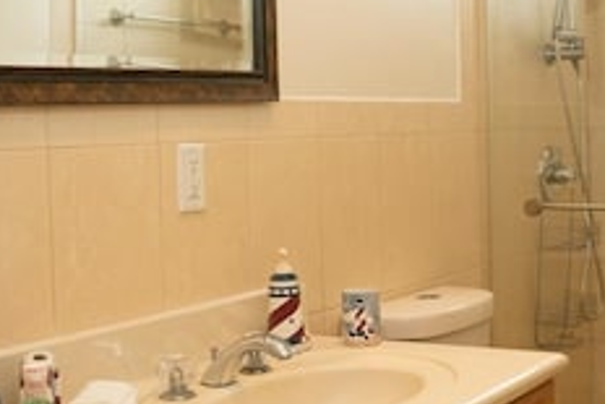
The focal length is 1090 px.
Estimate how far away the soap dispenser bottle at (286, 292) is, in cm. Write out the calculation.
Opposite edges: (283, 248), (291, 349)
Actual size ~ 18.7 cm
Size in the image = sqrt((291 - 283)**2 + (349 - 248)**2) = 101 px
Depth = focal length * actual size / size in the image = 1090 * 18.7 / 101 = 201.8 cm
